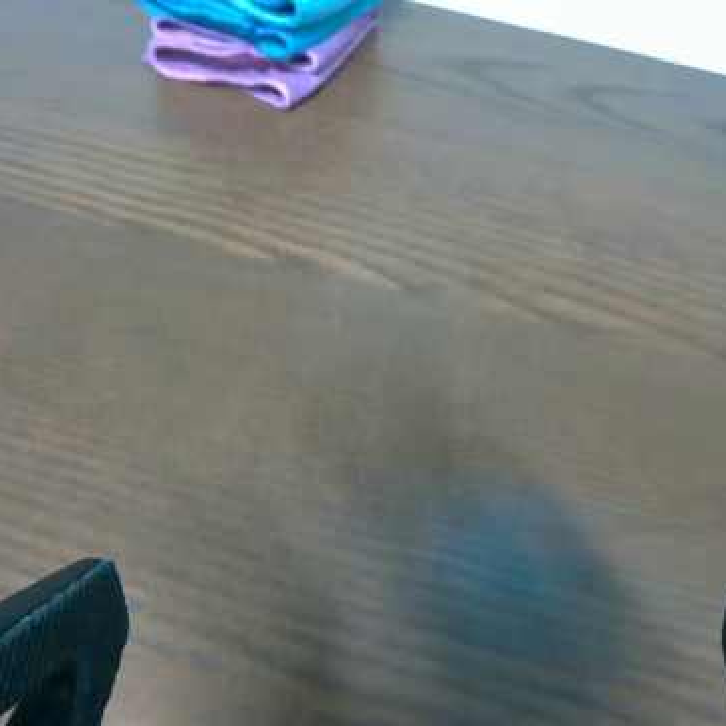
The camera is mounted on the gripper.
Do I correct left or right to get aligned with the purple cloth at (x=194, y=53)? left
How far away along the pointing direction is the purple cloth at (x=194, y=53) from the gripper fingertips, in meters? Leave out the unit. 0.378
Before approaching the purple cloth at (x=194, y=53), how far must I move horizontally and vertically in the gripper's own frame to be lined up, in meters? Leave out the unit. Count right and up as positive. [-0.141, 0.067]
